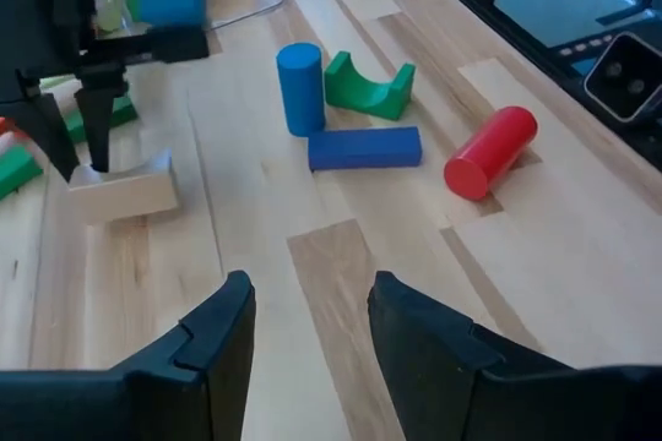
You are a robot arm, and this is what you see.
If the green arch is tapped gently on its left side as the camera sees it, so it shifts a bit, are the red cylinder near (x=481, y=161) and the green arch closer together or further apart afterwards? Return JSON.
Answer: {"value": "closer together"}
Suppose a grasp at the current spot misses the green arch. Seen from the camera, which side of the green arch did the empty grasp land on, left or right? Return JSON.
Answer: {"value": "left"}
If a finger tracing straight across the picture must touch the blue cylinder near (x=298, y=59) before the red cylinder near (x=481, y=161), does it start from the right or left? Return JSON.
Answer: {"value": "left"}
